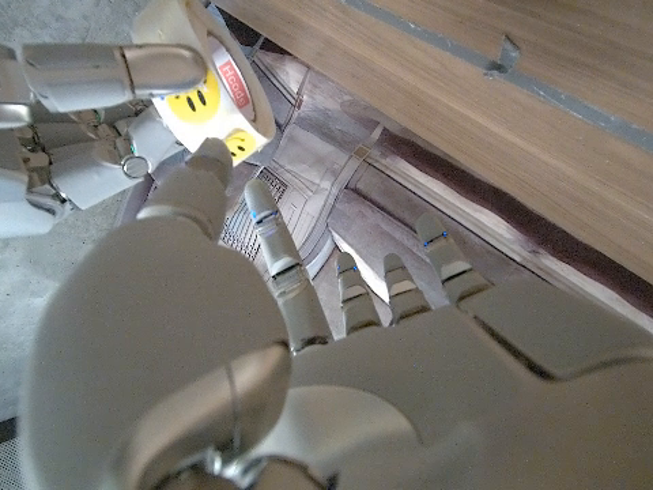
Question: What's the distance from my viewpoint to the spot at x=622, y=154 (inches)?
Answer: 8.9 inches

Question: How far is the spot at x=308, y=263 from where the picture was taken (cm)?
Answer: 59.7 centimetres

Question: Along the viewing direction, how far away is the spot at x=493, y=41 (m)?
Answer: 0.216 metres

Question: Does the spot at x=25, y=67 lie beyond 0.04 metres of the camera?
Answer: yep

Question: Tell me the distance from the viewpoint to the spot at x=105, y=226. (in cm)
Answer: 94.9 centimetres

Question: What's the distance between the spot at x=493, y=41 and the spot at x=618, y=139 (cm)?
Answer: 10.4 centimetres

